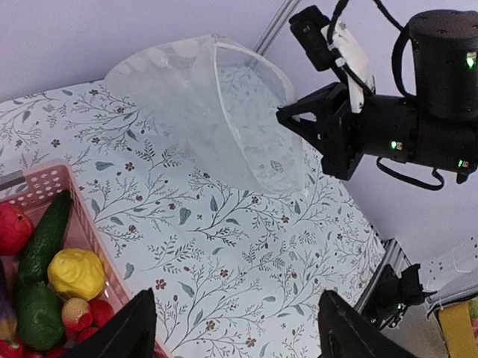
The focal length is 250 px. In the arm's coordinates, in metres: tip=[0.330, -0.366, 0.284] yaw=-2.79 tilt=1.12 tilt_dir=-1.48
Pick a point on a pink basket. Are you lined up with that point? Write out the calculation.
Pink basket: pixel (45, 179)
Where the gripper would land, going straight down: (142, 317)
Gap right in the picture: about -0.166 m
Gap up in the picture: about 0.139 m
Picture right, in the arm's axes = (cos(yaw), sin(yaw)) = (cos(-2.79), sin(-2.79)) = (-0.939, -0.344)
Picture up, in the arm's axes = (-sin(yaw), cos(yaw)) = (0.344, -0.939)
Move = gap right * picture right + gap up * picture up = -0.166 * (-0.939, -0.344) + 0.139 * (0.344, -0.939) = (0.204, -0.073) m
Goal = tip + move = (0.330, -0.366) + (0.204, -0.073) = (0.534, -0.439) m
Length of the move = sqrt(0.204^2 + (-0.073)^2) = 0.217 m
Lined up (within 0.02 m)? 0.217 >= 0.02, so no
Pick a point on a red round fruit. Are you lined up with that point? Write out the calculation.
Red round fruit: pixel (16, 224)
Where the gripper would land, going straight down: (142, 317)
Gap right in the picture: about -0.185 m
Gap up in the picture: about 0.069 m
Picture right, in the arm's axes = (cos(yaw), sin(yaw)) = (cos(-2.79), sin(-2.79)) = (-0.939, -0.344)
Picture up, in the arm's axes = (-sin(yaw), cos(yaw)) = (0.344, -0.939)
Move = gap right * picture right + gap up * picture up = -0.185 * (-0.939, -0.344) + 0.069 * (0.344, -0.939) = (0.197, -0.001) m
Goal = tip + move = (0.330, -0.366) + (0.197, -0.001) = (0.527, -0.367) m
Length of the move = sqrt(0.197^2 + (-0.001)^2) = 0.197 m
Lined up (within 0.02 m)? 0.197 >= 0.02, so no
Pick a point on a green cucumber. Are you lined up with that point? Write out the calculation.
Green cucumber: pixel (45, 242)
Where the gripper would land, going straight down: (142, 317)
Gap right in the picture: about -0.143 m
Gap up in the picture: about 0.063 m
Picture right, in the arm's axes = (cos(yaw), sin(yaw)) = (cos(-2.79), sin(-2.79)) = (-0.939, -0.344)
Picture up, in the arm's axes = (-sin(yaw), cos(yaw)) = (0.344, -0.939)
Move = gap right * picture right + gap up * picture up = -0.143 * (-0.939, -0.344) + 0.063 * (0.344, -0.939) = (0.156, -0.010) m
Goal = tip + move = (0.330, -0.366) + (0.156, -0.010) = (0.486, -0.376) m
Length of the move = sqrt(0.156^2 + (-0.010)^2) = 0.156 m
Lined up (within 0.02 m)? 0.156 >= 0.02, so no
